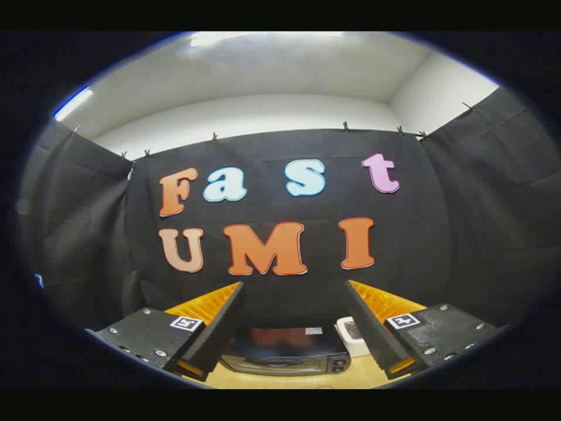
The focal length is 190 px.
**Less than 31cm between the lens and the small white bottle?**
Not in view.

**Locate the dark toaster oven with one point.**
(284, 351)

